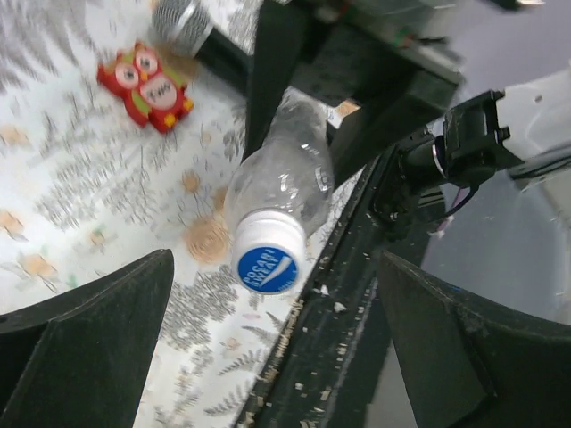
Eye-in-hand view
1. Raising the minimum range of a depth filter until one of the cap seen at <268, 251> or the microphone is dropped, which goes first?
The cap
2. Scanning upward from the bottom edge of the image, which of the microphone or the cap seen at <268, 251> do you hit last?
The microphone
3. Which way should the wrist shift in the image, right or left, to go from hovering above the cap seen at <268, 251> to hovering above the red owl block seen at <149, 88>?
Left
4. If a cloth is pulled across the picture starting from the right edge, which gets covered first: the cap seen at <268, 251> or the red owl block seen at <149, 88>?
The cap
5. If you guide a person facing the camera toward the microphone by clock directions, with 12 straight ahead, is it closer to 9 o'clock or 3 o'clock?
3 o'clock
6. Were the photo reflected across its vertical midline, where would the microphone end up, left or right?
Right
